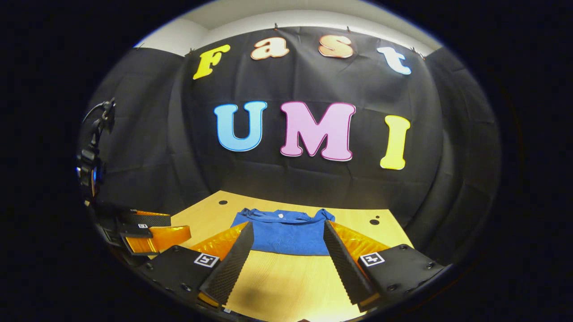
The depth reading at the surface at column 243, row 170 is 0.817 metres.
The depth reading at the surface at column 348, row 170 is 0.667 metres.
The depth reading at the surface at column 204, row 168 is 0.898 metres.
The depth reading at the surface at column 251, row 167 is 0.796 metres.
